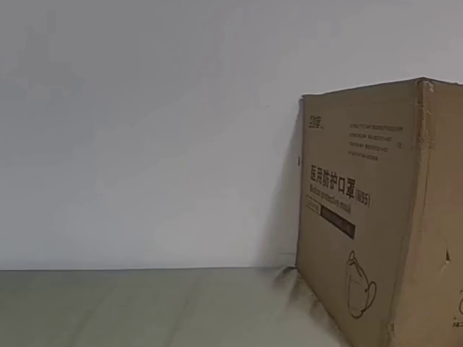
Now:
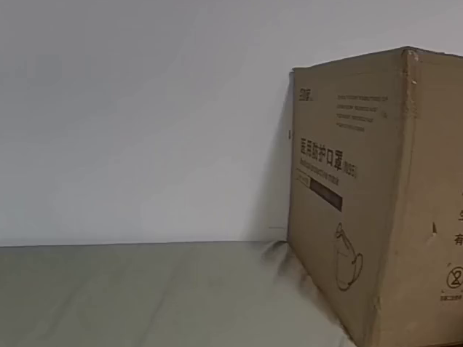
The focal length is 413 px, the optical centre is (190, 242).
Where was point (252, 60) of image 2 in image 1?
[262, 87]
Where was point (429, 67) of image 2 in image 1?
[444, 97]
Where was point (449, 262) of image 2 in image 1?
[461, 289]
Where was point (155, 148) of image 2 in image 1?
[166, 174]
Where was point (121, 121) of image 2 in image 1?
[132, 146]
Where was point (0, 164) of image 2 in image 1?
[9, 186]
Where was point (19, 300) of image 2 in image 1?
[30, 325]
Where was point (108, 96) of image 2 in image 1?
[120, 121]
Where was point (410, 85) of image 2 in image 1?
[424, 115]
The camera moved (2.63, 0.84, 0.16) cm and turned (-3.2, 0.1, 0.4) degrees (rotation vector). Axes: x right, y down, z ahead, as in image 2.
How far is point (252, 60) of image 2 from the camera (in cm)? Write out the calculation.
Match in image 1: (262, 87)
Lens distortion: too large to triangulate
Depth ≈ 105.1 cm
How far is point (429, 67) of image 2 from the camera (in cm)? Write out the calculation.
Match in image 1: (444, 97)
Lens distortion: too large to triangulate
Depth ≈ 49.3 cm
